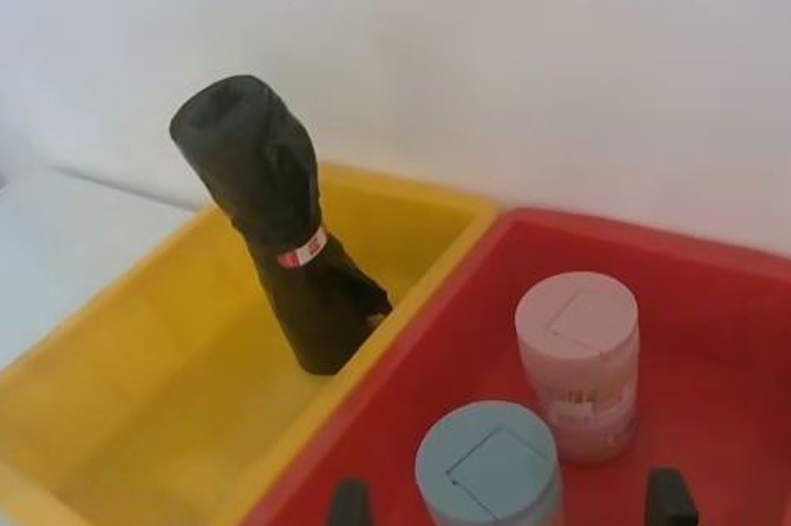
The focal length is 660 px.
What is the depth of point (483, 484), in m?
0.22
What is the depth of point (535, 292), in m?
0.28
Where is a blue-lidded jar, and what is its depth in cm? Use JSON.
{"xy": [490, 491], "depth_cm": 21.7}
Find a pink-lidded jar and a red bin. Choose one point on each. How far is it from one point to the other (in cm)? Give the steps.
Pink-lidded jar: at (577, 364), depth ≈ 25.5 cm
Red bin: at (733, 449), depth ≈ 30.2 cm
Offset across the image ≈ 8.9 cm
Depth offset = 30.2 − 25.5 = 4.7 cm
Total distance = √(offset across the image² + depth offset²) = √(8.9² + 4.7²) = 10.1 cm
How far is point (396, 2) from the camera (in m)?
0.31
